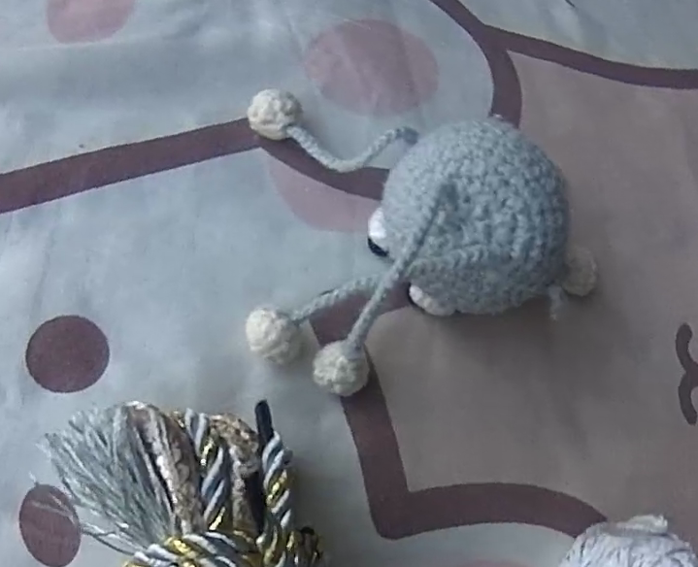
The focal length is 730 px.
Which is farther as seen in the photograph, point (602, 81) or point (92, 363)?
point (602, 81)

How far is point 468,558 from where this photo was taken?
0.191 meters

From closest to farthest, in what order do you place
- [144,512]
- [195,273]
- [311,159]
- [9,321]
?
[144,512] < [9,321] < [195,273] < [311,159]

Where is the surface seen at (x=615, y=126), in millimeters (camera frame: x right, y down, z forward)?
(108, -67, 276)

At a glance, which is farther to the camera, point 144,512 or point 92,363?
point 92,363

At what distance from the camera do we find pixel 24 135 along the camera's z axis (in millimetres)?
189

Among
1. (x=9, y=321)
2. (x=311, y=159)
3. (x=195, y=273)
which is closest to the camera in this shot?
(x=9, y=321)

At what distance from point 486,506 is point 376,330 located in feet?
0.193

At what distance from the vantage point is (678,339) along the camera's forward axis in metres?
0.249

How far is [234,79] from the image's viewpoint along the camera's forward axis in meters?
0.218

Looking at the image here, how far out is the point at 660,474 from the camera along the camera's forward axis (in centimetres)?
22.7

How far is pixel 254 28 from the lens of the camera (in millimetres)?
229

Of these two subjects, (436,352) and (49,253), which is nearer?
(49,253)

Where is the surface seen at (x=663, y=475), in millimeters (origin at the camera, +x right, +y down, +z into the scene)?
(110, 59, 227)

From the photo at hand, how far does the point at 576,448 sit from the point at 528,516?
0.029 metres

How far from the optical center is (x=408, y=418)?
0.198 meters

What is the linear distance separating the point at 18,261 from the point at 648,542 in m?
0.184

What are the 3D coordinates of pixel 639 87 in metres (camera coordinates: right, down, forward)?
(0.128, -0.090, 0.294)

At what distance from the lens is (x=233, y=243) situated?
19.8 cm

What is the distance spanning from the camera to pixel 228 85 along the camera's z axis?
0.709 ft

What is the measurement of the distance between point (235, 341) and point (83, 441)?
5.9cm

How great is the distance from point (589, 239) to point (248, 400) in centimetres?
13.6

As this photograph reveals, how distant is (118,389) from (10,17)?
0.418 ft
